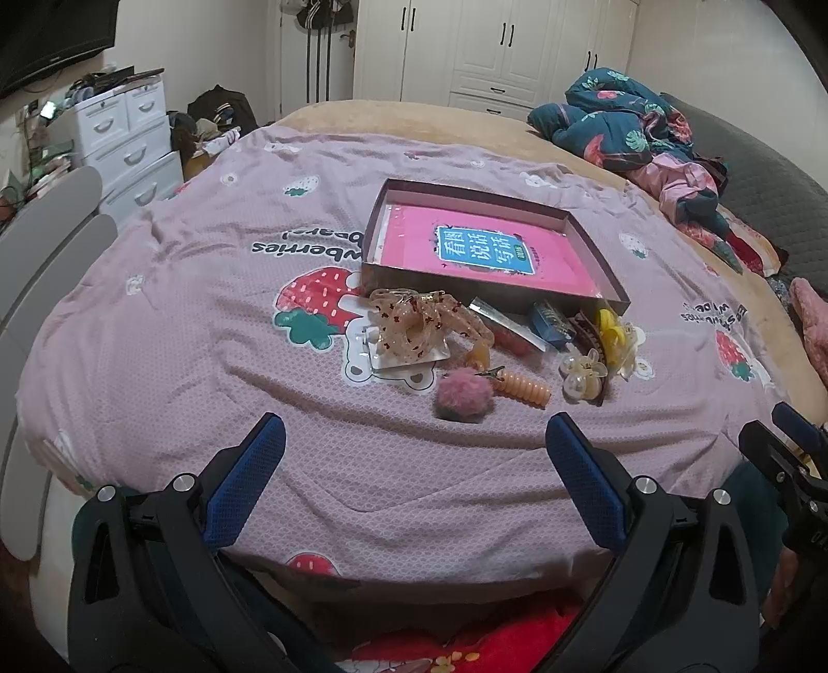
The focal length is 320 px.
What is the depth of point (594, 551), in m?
0.171
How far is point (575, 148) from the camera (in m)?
1.050
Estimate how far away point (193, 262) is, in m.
0.313
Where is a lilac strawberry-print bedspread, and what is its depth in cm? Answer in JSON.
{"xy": [194, 328], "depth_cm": 25.1}
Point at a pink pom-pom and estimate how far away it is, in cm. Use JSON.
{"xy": [464, 396], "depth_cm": 21.4}
